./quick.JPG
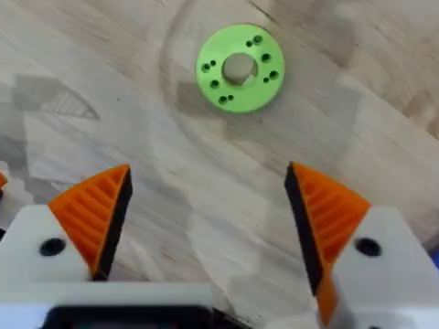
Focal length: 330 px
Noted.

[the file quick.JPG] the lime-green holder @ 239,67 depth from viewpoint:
35.6 cm
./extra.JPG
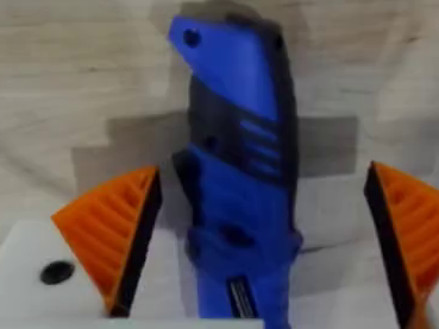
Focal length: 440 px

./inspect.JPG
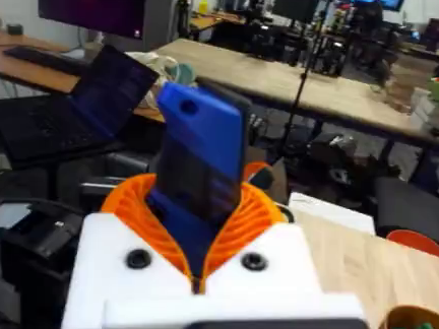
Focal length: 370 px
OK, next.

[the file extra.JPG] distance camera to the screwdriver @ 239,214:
18.6 cm
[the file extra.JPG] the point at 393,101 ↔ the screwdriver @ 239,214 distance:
9.9 cm
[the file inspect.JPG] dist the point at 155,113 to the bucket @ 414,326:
100.5 cm
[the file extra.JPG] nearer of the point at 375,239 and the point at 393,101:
the point at 393,101
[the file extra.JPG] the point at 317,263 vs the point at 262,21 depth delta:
6.2 cm
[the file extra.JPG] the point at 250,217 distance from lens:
18.6 cm
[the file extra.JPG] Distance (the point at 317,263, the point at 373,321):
6.9 cm
